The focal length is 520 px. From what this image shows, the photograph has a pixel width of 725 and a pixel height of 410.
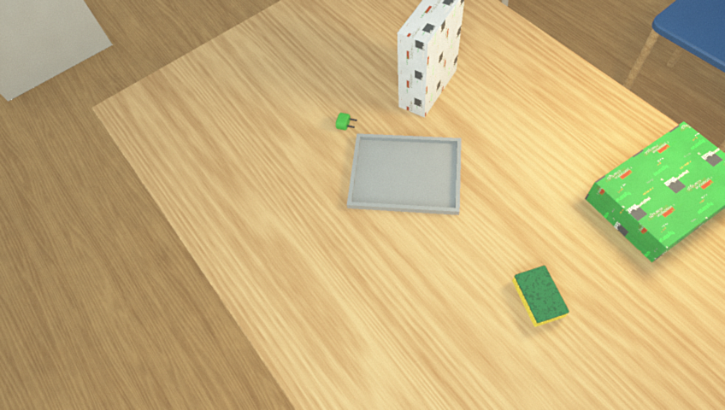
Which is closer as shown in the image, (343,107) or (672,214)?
(672,214)

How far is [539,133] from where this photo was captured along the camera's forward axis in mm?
1102

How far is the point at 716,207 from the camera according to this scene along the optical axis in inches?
36.27

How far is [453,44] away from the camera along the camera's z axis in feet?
3.608

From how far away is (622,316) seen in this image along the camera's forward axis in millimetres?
904

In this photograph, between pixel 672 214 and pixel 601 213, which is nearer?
pixel 672 214

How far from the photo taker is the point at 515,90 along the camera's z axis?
3.819ft

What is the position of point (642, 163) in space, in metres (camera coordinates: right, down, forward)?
(0.521, -0.077, 0.976)

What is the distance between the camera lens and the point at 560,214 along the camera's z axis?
100.7 cm

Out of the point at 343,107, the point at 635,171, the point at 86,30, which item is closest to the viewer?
the point at 635,171

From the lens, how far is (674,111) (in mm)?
2045

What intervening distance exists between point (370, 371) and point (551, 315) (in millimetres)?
321

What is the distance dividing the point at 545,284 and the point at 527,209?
167 millimetres

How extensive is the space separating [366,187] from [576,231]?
412 mm

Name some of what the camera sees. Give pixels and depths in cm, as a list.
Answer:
- sponge (540, 295): 90.4 cm
- charger (344, 121): 112.4 cm
- tray (406, 174): 107.4 cm
- box (663, 190): 94.5 cm

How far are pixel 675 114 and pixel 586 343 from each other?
153.9 centimetres

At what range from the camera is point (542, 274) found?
92.3 cm

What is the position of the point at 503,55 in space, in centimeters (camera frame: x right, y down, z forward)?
(32.6, -34.6, 121.6)
